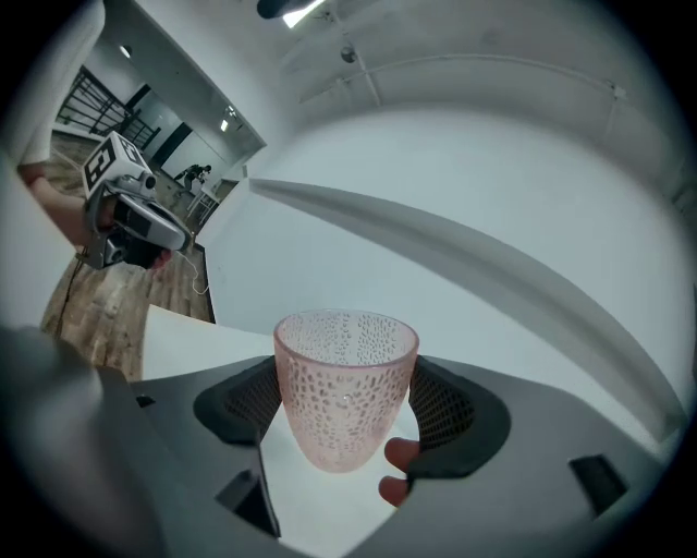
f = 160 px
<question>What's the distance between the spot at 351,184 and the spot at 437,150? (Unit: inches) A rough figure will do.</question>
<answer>Somewhere around 22 inches.</answer>
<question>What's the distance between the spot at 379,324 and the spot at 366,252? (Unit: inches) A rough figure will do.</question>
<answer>Somewhere around 30 inches.</answer>
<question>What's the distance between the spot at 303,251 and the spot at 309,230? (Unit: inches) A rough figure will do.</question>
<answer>Somewhere around 7 inches.</answer>
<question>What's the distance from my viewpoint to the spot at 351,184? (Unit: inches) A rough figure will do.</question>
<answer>Its depth is about 36 inches.</answer>
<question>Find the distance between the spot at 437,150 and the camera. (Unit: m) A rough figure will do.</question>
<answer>0.74 meters.</answer>
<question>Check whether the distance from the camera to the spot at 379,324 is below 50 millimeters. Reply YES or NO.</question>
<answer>NO</answer>
